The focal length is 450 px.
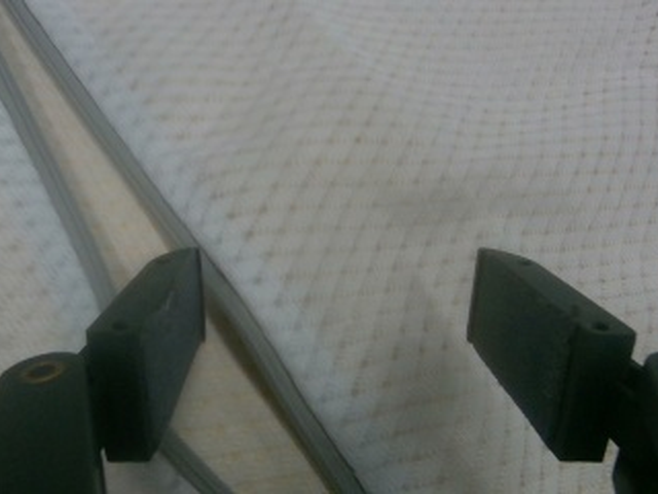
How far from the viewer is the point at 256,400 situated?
0.091 metres

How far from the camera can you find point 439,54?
0.168 metres

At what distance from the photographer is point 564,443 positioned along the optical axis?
6.9 cm

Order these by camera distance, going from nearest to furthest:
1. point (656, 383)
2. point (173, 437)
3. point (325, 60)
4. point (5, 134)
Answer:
point (656, 383) → point (173, 437) → point (5, 134) → point (325, 60)

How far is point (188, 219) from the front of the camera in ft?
0.337

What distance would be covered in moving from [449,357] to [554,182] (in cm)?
8.9

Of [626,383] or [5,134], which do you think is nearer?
[626,383]

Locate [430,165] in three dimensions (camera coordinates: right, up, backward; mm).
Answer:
(33, 26, -147)

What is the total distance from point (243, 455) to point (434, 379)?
46mm

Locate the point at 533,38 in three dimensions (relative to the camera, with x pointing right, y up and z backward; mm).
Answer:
(80, 82, -180)

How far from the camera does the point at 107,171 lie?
123 mm

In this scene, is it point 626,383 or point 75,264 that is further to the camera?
point 75,264

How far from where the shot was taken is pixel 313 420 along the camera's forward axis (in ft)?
0.299

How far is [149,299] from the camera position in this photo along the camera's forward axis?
6.9 centimetres

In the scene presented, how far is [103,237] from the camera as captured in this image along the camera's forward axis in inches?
3.82

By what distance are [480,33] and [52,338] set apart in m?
0.175

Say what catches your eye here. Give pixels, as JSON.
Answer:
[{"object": "mesh", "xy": [436, 155]}]

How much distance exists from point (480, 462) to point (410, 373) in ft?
0.125
